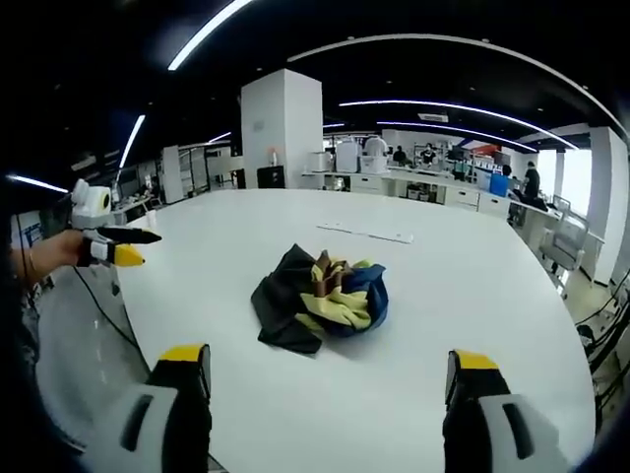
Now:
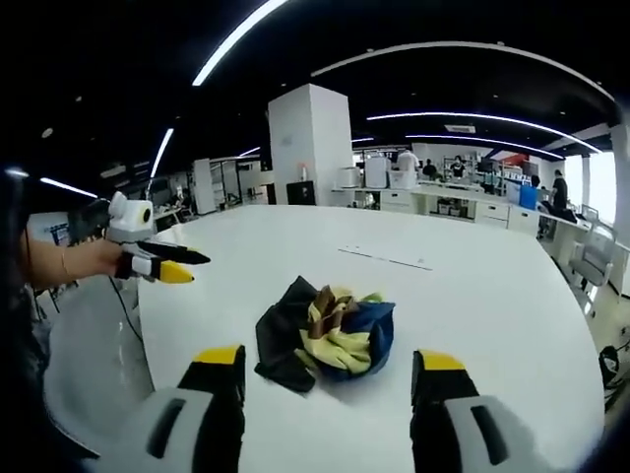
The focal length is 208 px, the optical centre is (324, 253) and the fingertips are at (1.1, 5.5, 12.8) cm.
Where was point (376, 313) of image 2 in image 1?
[368, 275]
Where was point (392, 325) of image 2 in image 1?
[384, 287]
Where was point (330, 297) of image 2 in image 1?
[328, 261]
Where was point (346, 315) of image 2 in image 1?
[344, 277]
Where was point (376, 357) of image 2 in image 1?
[375, 314]
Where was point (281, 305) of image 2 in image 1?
[278, 273]
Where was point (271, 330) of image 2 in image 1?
[269, 299]
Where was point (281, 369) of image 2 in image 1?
[284, 334]
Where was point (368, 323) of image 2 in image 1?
[364, 284]
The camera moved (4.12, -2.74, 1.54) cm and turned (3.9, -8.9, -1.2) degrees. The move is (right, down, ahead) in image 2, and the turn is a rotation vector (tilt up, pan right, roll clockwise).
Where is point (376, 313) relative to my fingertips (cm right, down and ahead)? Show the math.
Match in image 1: (368, 275)
Lens distortion: small
Without the rotation = (368, 275) rotated by (-3.9, 8.9, 1.2) degrees = (403, 292)
Disparity in x = 403 - 376 = 27 px
Pixels from centre = 403 - 324 = 79 px
Depth = (focal length * move right - pixels from centre * move ahead) / disparity = (208 * 4.12 - 79 * 1.54) / 27 = (856.96 - 121.66) / 27 = 735.3 / 27 = 27.2 cm
Right of the camera ≈ 7.0 cm
Down from the camera ≈ 8.2 cm
From the fingertips = (right, down, depth) - fingertips = (7.0, 8.2, 27.2) - (1.1, 5.5, 12.8) = (5.9, 2.7, 14.4) cm
Would the fingertips close on that exact spot? no
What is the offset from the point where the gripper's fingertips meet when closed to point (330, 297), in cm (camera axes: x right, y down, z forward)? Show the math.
Match in image 1: (328, 261)
Lens distortion: small
Without the rotation = (328, 261) rotated by (-3.9, 8.9, 1.2) degrees = (360, 276)
Disparity in x = 360 - 330 = 30 px
Pixels from centre = 360 - 324 = 36 px
Depth = (focal length * move right - pixels from centre * move ahead) / disparity = (208 * 4.12 - 36 * 1.54) / 30 = (856.96 - 55.44) / 30 = 801.52 / 30 = 26.7 cm
Right of the camera = (x - centre x) * depth / focal length = (330 - 324) * 26.7 / 208 = 0.8 cm
Down from the camera = (y - centre y) * depth / focal length = (297 - 253) * 26.7 / 208 = 5.6 cm
From the fingertips = (right, down, depth) - fingertips = (0.8, 5.6, 26.7) - (1.1, 5.5, 12.8) = (-0.3, 0.1, 13.9) cm
Would the fingertips close on that exact spot? no
